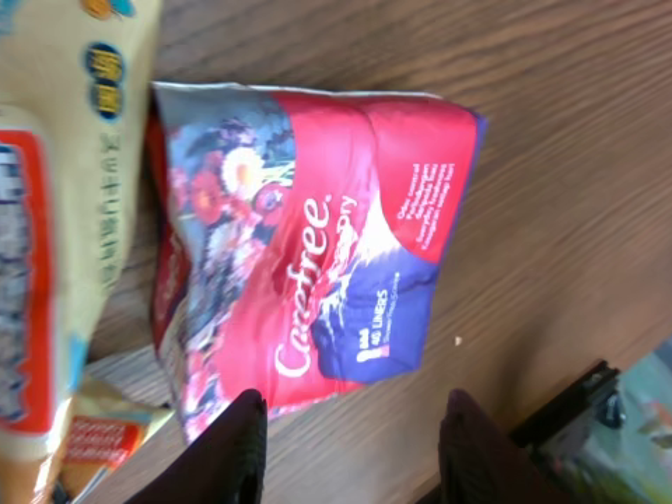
Q: When adding a border on one side to centre the yellow printed foil bag near 24,70, which side is left without a border, left or right?
A: Right.
Q: If the yellow printed foil bag near 24,70 slid sideways at a constant speed, which way, left or right, would get it out of the photo sooner?
A: Left.
